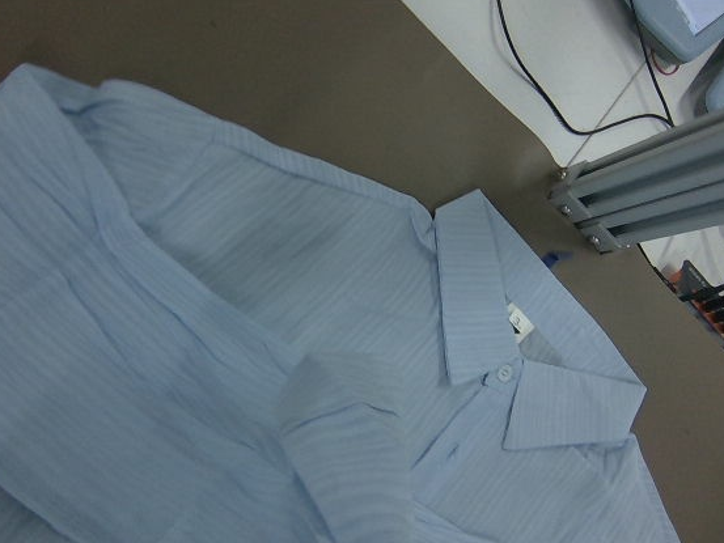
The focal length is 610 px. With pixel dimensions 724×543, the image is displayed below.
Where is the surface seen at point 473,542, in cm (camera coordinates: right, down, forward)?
(7.3, 17.8, 39.6)

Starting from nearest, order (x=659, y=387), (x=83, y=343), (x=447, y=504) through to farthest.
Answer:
(x=83, y=343) → (x=447, y=504) → (x=659, y=387)

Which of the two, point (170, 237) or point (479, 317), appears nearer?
point (170, 237)

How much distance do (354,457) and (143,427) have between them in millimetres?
186

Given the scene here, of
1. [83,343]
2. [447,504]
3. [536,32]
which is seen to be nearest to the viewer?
[83,343]

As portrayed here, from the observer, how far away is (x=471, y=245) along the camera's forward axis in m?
0.421

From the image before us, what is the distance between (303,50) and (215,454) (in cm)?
26.1

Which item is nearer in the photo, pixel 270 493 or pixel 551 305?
pixel 270 493

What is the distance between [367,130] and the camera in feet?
1.354

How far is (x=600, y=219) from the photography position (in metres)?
0.438

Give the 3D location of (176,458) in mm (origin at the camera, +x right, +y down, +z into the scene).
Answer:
(-104, 105, 338)

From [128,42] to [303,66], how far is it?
0.107 m

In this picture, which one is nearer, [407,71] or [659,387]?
[407,71]

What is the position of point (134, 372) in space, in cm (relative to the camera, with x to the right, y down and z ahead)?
(-12.7, 5.6, 33.8)

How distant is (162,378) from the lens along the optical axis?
0.343 metres

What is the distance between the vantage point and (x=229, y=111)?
0.382 meters

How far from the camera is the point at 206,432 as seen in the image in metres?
0.346

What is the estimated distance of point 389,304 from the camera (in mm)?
399

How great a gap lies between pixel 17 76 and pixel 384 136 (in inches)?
8.69

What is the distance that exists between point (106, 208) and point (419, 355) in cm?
21.1

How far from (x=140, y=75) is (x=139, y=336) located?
0.512ft

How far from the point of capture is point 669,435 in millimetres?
466

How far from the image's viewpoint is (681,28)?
2.084ft
